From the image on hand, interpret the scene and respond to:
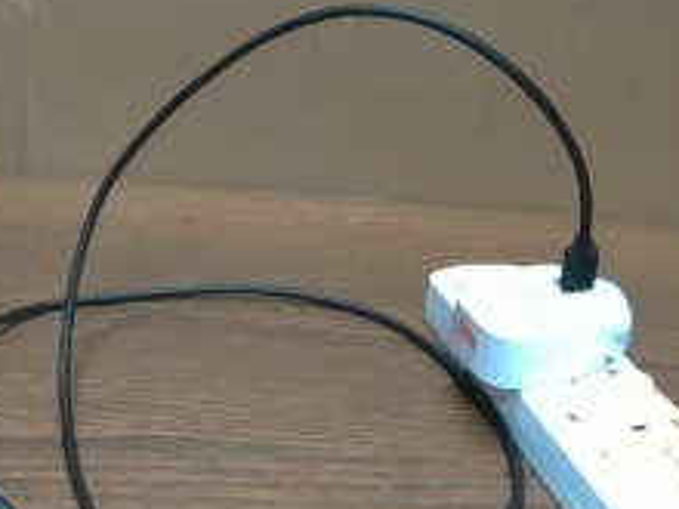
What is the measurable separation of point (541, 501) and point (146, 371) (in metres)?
0.177

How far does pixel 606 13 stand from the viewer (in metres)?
0.592

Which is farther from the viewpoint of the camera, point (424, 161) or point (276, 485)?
point (424, 161)

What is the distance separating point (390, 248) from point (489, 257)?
0.185 ft

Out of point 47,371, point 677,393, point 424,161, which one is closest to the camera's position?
point 47,371

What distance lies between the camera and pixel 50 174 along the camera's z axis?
24.81 inches

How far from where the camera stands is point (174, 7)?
1.929 feet

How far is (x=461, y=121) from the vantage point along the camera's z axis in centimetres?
61.9

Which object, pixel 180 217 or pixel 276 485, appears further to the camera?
pixel 180 217

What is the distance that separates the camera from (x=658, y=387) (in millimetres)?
471

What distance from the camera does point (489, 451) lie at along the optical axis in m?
0.416

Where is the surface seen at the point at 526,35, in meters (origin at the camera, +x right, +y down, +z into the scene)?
(0.108, -0.129, 0.597)

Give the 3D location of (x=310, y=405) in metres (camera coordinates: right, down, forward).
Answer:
(-0.014, 0.065, 0.433)

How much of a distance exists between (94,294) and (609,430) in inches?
9.94

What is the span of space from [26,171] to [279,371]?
10.51 inches

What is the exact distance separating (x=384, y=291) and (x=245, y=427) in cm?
14.0

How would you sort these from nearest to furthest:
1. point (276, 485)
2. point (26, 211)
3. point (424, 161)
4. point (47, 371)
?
point (276, 485) < point (47, 371) < point (26, 211) < point (424, 161)

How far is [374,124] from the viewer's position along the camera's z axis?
2.030ft

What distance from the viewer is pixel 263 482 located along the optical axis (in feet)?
1.268

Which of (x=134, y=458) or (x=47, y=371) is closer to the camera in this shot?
(x=134, y=458)

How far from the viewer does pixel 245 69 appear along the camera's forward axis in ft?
1.978

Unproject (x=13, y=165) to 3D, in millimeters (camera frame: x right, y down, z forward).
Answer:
(-209, -57, 627)

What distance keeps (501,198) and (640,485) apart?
0.980 feet
